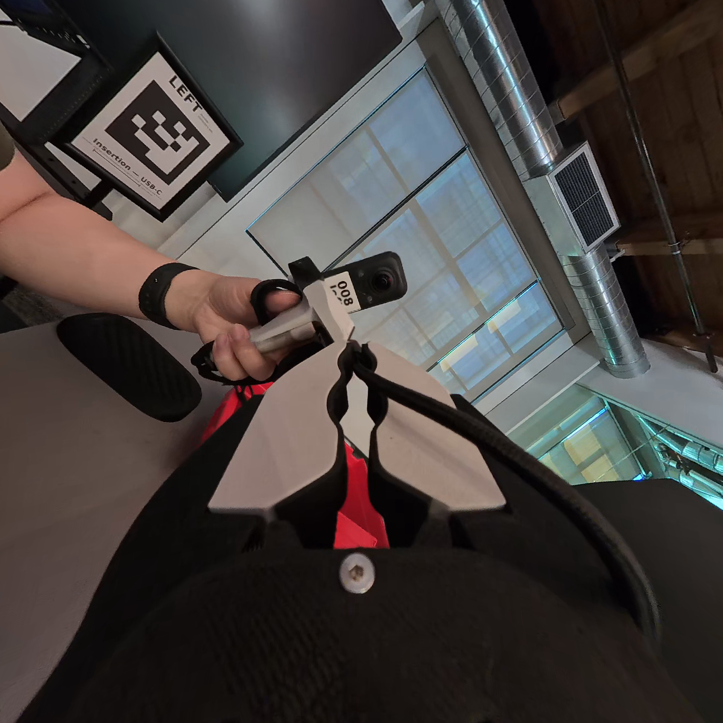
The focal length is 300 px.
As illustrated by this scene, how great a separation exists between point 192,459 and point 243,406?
0.021m

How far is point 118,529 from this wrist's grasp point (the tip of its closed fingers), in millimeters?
298

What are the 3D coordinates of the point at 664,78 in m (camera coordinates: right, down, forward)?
(1.907, -1.783, 1.909)

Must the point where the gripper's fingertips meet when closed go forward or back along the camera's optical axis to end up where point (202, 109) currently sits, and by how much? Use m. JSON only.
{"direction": "forward", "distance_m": 0.562}

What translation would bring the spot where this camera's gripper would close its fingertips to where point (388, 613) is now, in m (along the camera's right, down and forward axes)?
(0.006, 0.045, -0.100)

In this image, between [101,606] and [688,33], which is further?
[688,33]

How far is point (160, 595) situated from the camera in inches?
2.00

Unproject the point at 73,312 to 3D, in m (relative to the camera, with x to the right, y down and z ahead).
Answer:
(-1.316, -0.223, 1.384)

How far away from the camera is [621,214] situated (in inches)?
108.78

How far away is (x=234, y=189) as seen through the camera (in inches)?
49.85

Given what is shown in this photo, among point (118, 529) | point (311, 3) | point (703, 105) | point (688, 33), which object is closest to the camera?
point (118, 529)

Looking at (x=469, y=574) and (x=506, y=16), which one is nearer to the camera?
(x=469, y=574)

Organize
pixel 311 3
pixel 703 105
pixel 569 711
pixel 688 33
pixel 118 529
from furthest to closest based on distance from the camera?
1. pixel 703 105
2. pixel 688 33
3. pixel 311 3
4. pixel 118 529
5. pixel 569 711

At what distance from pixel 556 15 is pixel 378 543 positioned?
3.427 m

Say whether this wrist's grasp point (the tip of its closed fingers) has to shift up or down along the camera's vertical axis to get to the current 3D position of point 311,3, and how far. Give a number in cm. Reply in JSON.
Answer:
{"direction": "up", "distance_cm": 132.5}

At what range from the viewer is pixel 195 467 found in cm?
7.3

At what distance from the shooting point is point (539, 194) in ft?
7.510

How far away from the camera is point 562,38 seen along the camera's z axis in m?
2.177

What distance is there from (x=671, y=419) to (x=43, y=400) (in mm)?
3628

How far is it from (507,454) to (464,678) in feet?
0.133

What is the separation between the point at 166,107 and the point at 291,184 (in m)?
2.147

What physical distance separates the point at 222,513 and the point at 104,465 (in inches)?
13.25

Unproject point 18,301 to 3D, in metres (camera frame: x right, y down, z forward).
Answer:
(-1.390, -0.245, 1.230)

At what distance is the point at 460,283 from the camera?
3.192 m

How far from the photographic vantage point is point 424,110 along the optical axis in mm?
2645

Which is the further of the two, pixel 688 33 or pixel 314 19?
pixel 688 33

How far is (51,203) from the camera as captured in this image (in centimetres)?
29.4
